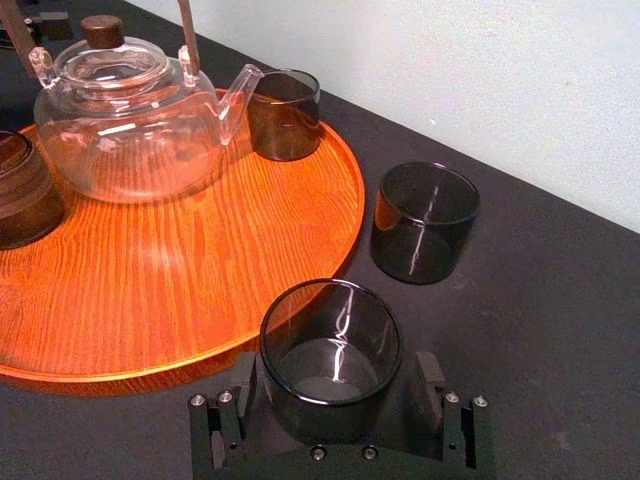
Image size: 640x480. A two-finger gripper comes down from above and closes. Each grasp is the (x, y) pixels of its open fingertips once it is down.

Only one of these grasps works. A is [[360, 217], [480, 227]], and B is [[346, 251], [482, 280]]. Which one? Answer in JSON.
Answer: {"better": "A", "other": "slips"}

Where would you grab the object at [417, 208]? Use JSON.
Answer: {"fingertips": [[360, 206], [483, 238]]}

